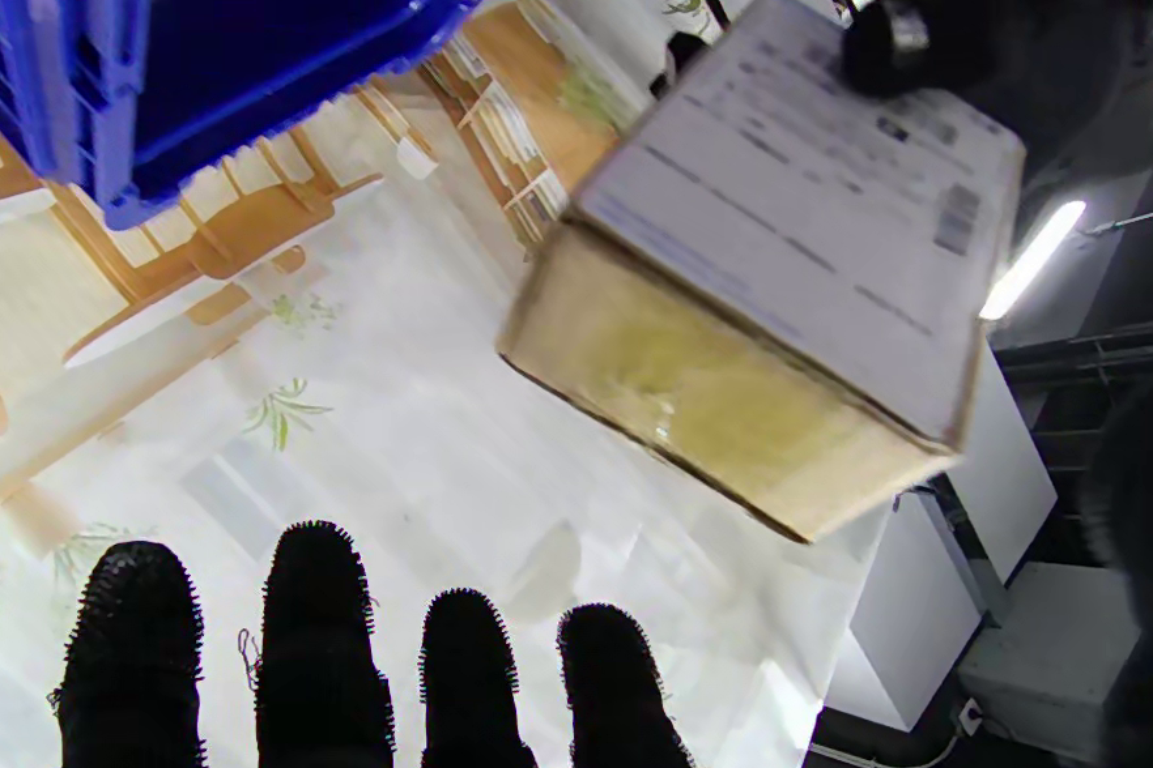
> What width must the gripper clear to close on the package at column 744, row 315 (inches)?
Approx. 3.1 inches
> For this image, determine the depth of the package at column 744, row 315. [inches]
Approx. 4.9 inches
